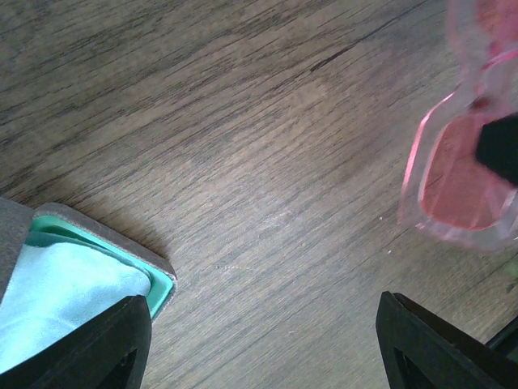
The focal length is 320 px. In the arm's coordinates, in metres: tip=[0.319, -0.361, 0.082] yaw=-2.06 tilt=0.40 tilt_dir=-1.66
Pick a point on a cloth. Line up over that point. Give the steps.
Cloth: pixel (65, 283)
Spot straight below the gripper: (211, 229)
Offset right in the image ≈ -0.066 m
Offset up in the image ≈ -0.014 m
Image right, in the arm's axes = (cos(yaw), sin(yaw)) = (cos(-2.06), sin(-2.06)) = (-0.470, -0.883)
Image up, in the arm's axes = (-sin(yaw), cos(yaw)) = (0.883, -0.470)
Move = offset right × image right + offset up × image up = -0.066 × (-0.470, -0.883) + (-0.014) × (0.883, -0.470) = (0.019, 0.065) m
Goal = tip + move = (0.319, -0.361) + (0.019, 0.065) = (0.338, -0.296) m
Length of the move = √(0.019² + 0.065²) = 0.068 m
Lined up already (within 0.02 m)? 0.068 ≥ 0.02, so no
